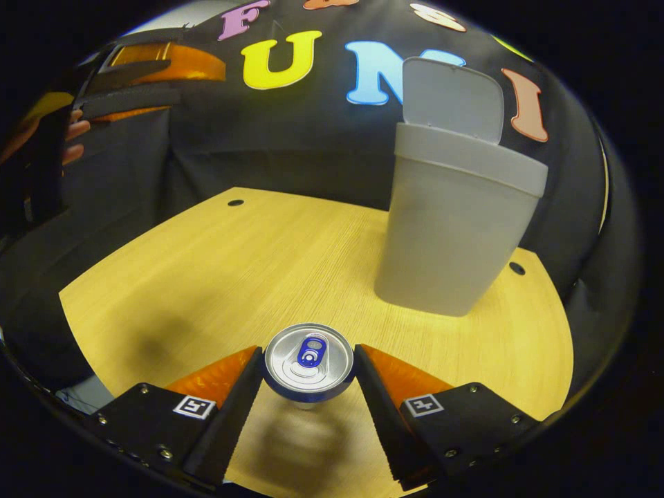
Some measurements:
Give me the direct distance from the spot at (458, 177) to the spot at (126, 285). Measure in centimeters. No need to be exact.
Estimated: 60 centimeters.

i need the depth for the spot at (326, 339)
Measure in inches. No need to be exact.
Looks like 5 inches.

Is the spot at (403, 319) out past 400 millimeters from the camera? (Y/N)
N

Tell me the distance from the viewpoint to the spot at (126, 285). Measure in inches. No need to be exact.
The camera is 12 inches from the spot at (126, 285).

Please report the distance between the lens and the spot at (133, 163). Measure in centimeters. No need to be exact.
57 centimeters from the camera.

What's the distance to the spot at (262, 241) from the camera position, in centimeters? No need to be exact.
About 46 centimeters from the camera.

